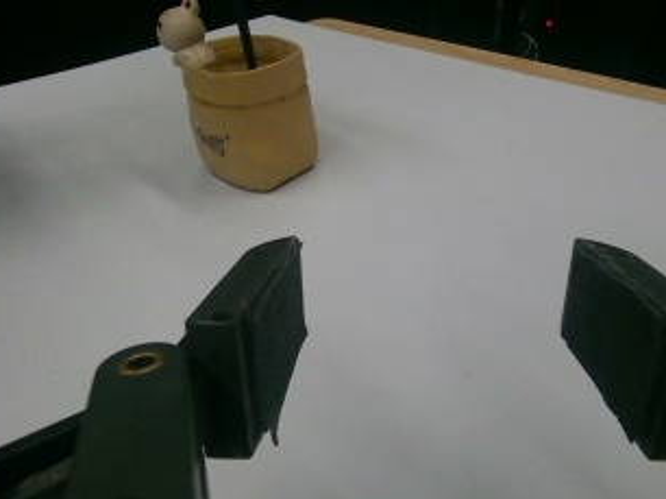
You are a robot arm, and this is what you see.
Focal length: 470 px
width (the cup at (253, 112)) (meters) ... 0.076
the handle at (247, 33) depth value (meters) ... 0.282
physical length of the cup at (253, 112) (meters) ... 0.108
